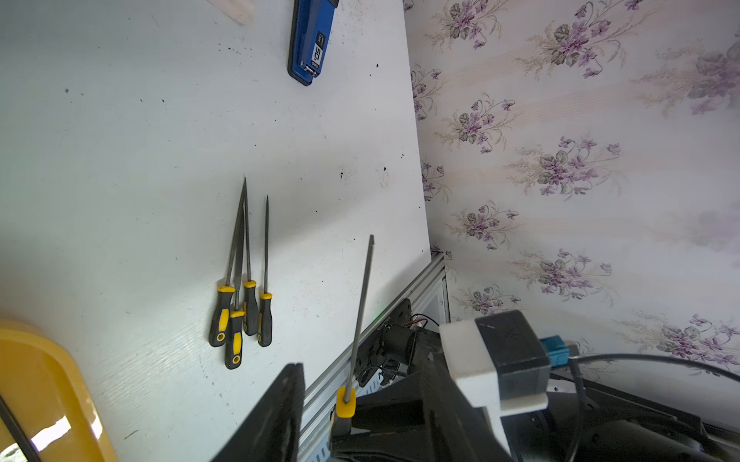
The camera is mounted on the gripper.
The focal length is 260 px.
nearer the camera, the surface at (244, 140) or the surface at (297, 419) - The surface at (297, 419).
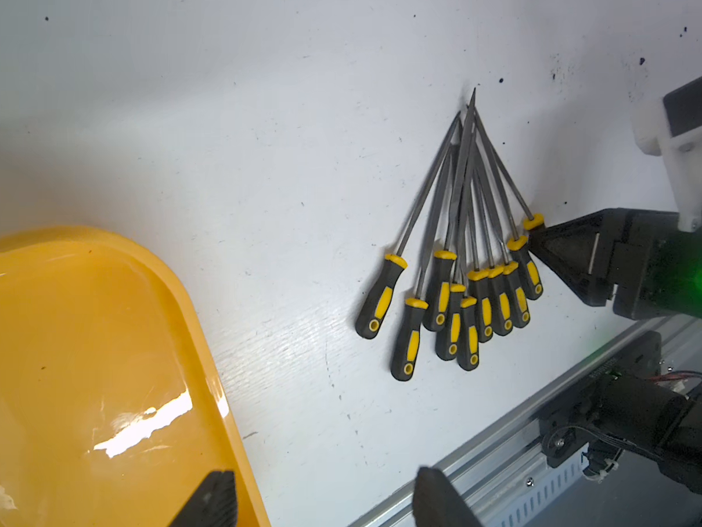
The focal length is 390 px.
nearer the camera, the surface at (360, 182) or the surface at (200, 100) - The surface at (200, 100).
